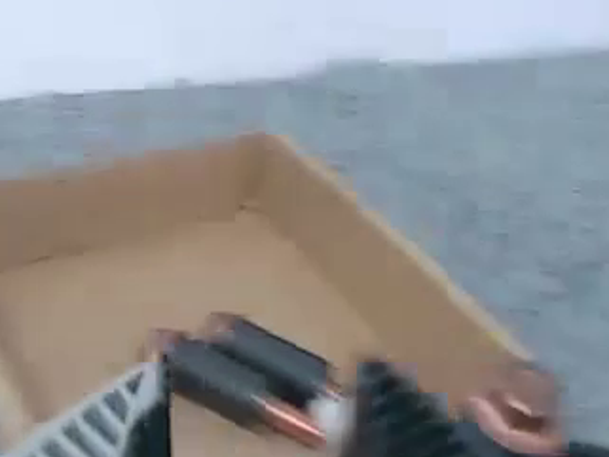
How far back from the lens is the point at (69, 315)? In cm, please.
Roughly 31.6 cm.

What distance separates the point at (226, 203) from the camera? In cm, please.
Close to 37.4 cm.

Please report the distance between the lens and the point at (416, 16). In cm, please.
The camera is 54.6 cm from the point at (416, 16).

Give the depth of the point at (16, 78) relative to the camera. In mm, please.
447 mm.

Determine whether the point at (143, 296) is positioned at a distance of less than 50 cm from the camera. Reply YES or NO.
YES

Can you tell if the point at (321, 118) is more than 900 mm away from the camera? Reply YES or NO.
NO

